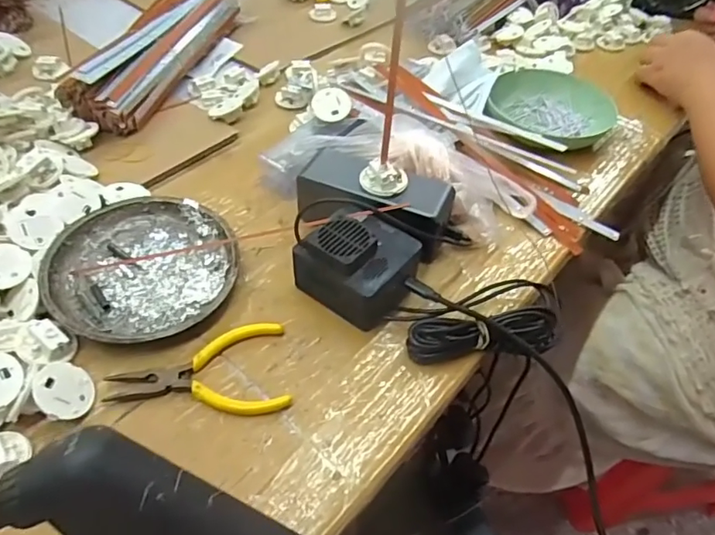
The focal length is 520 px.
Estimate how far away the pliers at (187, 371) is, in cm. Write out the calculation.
Opposite edges: (102, 400), (284, 329)
Actual span across the line of sight ≈ 13.6 cm
Apparent span = √((284 − 102)² + (400 − 329)²) = 195 px
Depth = focal length × actual span ÷ apparent span = 520 × 13.6 ÷ 195 = 36.3 cm
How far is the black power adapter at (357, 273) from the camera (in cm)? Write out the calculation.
Opposite edges: (309, 233), (406, 297)
Actual span across the line of sight ≈ 9.1 cm
Apparent span = √((406 − 309)² + (297 − 233)²) = 116 px
Depth = focal length × actual span ÷ apparent span = 520 × 9.1 ÷ 116 = 40.8 cm
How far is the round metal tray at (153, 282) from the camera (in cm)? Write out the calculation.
Opposite edges: (38, 270), (238, 270)
Actual span across the line of sight ≈ 16.1 cm
Apparent span = 238 − 38 = 200 px
Depth = focal length × actual span ÷ apparent span = 520 × 16.1 ÷ 200 = 41.9 cm
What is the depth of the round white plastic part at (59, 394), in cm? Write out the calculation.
Opposite edges: (31, 391), (95, 391)
Actual span across the line of sight ≈ 4.2 cm
Apparent span = 95 − 31 = 64 px
Depth = focal length × actual span ÷ apparent span = 520 × 4.2 ÷ 64 = 34.1 cm
